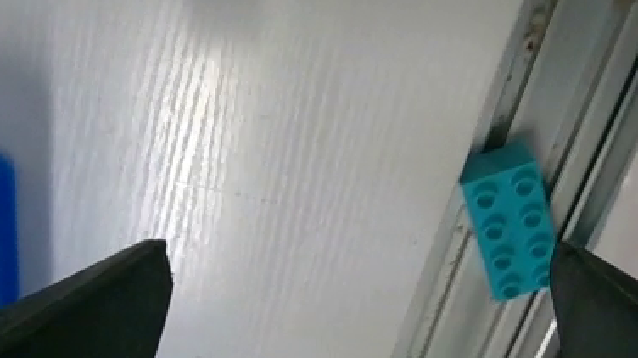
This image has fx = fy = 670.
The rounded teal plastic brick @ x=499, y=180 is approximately 3.2cm in width.
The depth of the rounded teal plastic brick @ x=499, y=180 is 26.4cm.
